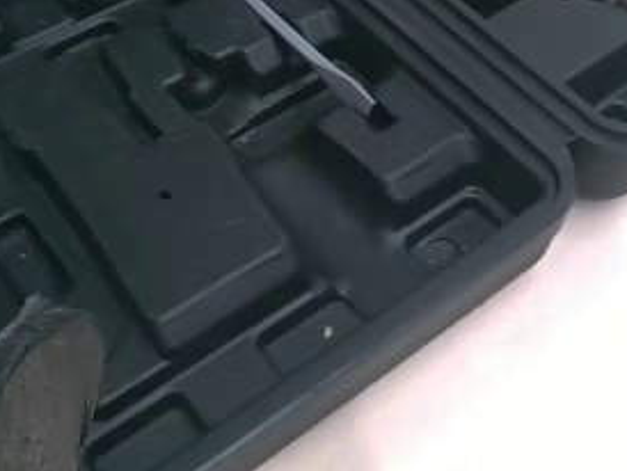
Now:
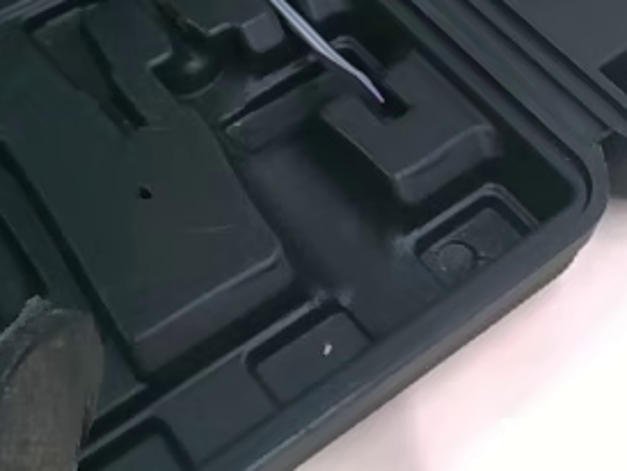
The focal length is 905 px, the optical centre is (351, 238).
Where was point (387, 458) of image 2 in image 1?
[385, 425]
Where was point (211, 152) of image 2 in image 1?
[221, 158]
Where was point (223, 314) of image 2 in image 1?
[235, 299]
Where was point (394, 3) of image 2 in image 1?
[382, 28]
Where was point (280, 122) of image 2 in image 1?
[281, 135]
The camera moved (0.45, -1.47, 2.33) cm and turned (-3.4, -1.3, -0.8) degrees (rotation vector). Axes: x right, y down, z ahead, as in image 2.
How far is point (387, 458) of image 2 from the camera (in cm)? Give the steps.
In image 1: (385, 425)
Lens distortion: small
Without the rotation = (385, 425) rotated by (3.4, 1.3, 0.8) degrees = (403, 370)
Shift in y = 370 - 458 = -88 px
Pixels from centre = 370 - 238 = 132 px
Depth = (focal length · move down - pixels from centre · move ahead) / shift = (905 · (-1.47) - 132 · 2.33) / (-88) = (-1330.35 - 307.56) / (-88) = -1637.91 / (-88) = 18.6 cm
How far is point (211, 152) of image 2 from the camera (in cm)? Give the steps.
In image 1: (221, 158)
Lens distortion: small
Without the rotation = (221, 158) rotated by (3.4, 1.3, 0.8) degrees = (243, 102)
Shift in y = 102 - 152 = -50 px
Pixels from centre = 102 - 238 = -136 px
Depth = (focal length · move down - pixels from centre · move ahead) / shift = (905 · (-1.47) - (-136) · 2.33) / (-50) = (-1330.35 - (-316.88)) / (-50) = -1013.47 / (-50) = 20.3 cm
